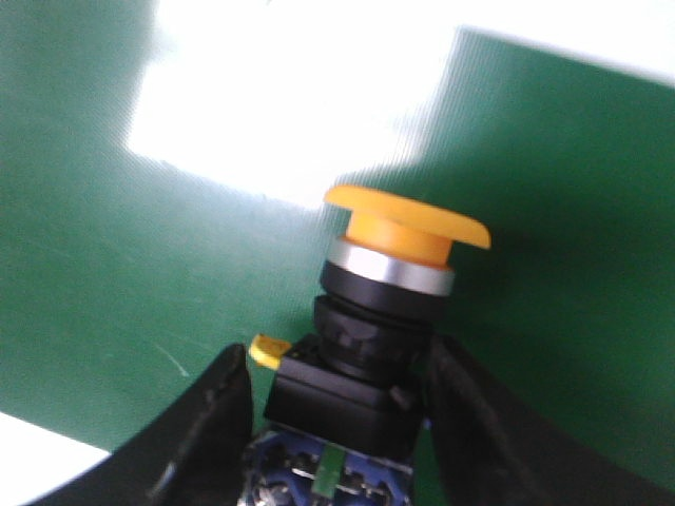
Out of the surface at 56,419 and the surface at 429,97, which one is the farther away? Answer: the surface at 56,419
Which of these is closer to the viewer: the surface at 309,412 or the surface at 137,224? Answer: the surface at 309,412
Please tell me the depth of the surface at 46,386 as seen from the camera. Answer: 165 millimetres
